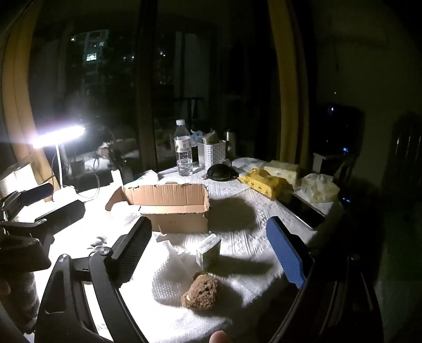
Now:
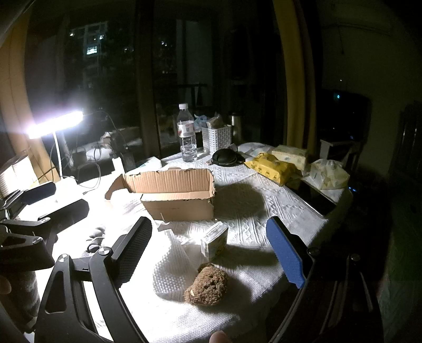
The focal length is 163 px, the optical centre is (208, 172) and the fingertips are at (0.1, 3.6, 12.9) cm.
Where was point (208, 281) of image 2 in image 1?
[202, 287]
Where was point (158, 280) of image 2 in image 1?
[157, 286]
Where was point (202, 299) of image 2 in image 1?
[197, 303]
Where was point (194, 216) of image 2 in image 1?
[190, 229]
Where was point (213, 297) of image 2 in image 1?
[207, 302]
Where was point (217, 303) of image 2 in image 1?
[211, 307]
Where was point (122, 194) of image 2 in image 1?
[122, 206]
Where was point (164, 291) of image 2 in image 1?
[162, 296]
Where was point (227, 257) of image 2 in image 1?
[220, 266]
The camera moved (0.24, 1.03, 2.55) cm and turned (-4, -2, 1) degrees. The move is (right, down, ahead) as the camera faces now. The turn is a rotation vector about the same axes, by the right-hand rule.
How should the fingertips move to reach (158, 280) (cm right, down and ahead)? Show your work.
Same point in image 1: (157, 286)
Lens distortion: too large to triangulate
Depth ≈ 19.6 cm
Right of the camera ≈ -7.5 cm
Down from the camera ≈ 16.2 cm
From the fingertips = (right, down, depth) - fingertips = (-7.5, 16.2, 19.6) - (0.1, 3.6, 12.9) = (-7.6, 12.6, 6.7) cm
Is that point where the fingertips would close? no
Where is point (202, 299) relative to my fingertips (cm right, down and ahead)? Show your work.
Same point in image 1: (197, 303)
Lens distortion: too large to triangulate
Depth ≈ 17.2 cm
Right of the camera ≈ -0.9 cm
Down from the camera ≈ 17.3 cm
From the fingertips = (right, down, depth) - fingertips = (-0.9, 17.3, 17.2) - (0.1, 3.6, 12.9) = (-1.0, 13.7, 4.3) cm
Is that point where the fingertips would close? no
